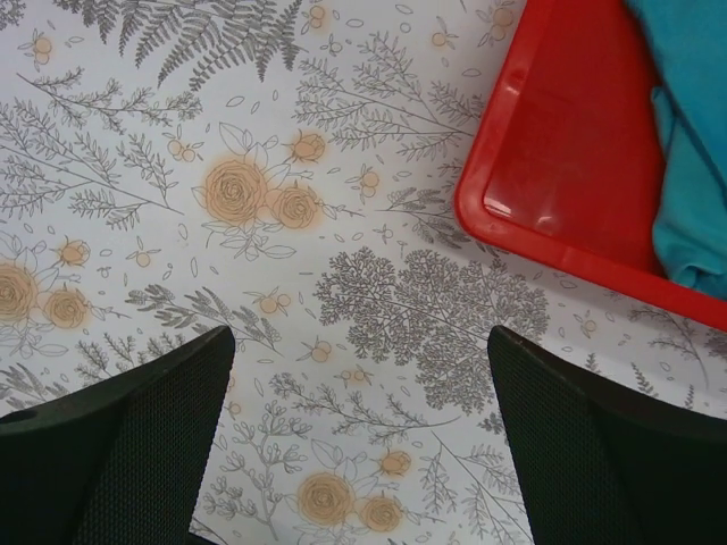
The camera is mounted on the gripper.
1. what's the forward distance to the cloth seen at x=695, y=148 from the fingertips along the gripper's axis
145 millimetres
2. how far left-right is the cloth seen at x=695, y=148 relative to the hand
196 millimetres right
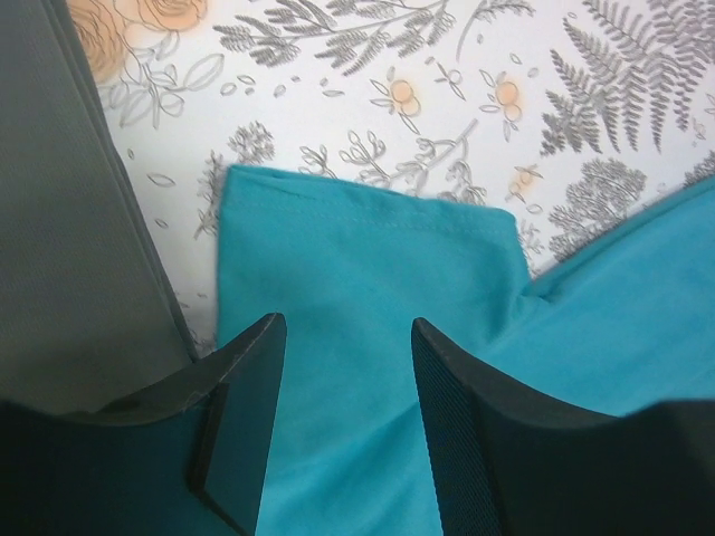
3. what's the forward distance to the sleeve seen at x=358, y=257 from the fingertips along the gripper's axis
53 millimetres
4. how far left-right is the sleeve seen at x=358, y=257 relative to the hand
5 millimetres right
